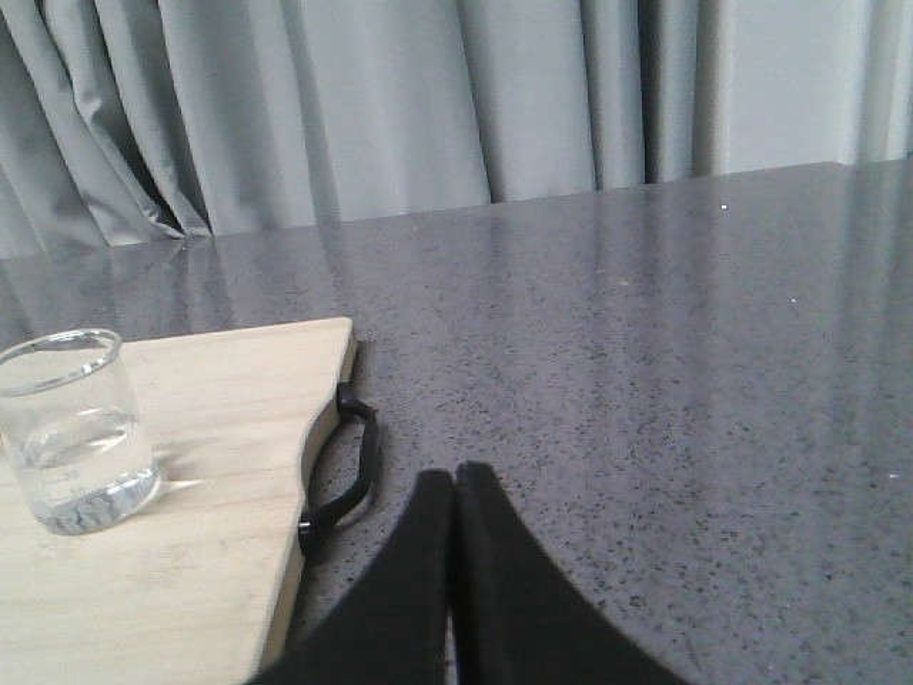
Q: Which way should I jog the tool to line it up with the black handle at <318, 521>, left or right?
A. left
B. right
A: A. left
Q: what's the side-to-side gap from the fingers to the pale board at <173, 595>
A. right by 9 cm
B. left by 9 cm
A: B. left by 9 cm
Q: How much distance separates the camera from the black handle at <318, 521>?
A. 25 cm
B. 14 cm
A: A. 25 cm
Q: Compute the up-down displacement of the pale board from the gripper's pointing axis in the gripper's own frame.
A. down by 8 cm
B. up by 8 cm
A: A. down by 8 cm
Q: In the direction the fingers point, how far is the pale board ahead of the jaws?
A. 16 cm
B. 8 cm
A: B. 8 cm
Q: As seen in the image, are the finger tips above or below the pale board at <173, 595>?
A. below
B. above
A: B. above
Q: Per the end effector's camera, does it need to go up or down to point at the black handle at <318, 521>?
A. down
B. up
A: A. down
